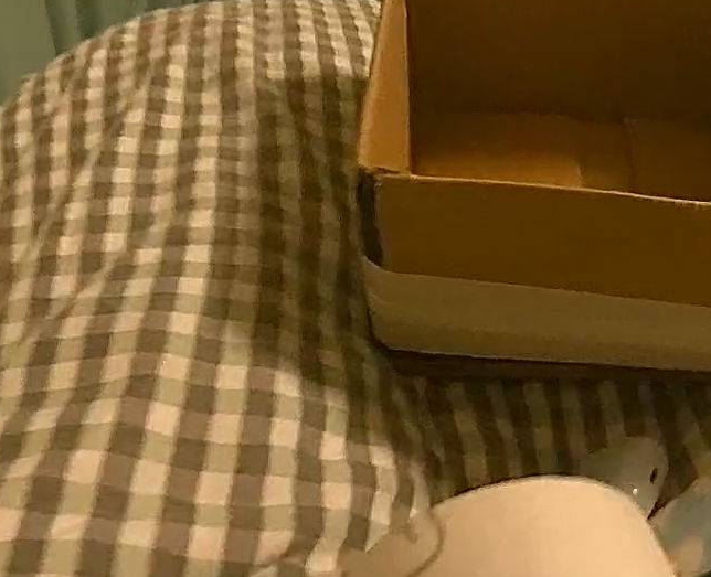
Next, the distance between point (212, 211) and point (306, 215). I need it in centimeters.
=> 3.9
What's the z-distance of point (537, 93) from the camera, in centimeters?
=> 36.1
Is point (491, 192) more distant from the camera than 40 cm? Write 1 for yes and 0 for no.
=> 0
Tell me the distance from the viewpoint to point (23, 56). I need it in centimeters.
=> 110.5
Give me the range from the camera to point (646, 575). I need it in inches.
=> 4.6
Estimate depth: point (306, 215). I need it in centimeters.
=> 28.2
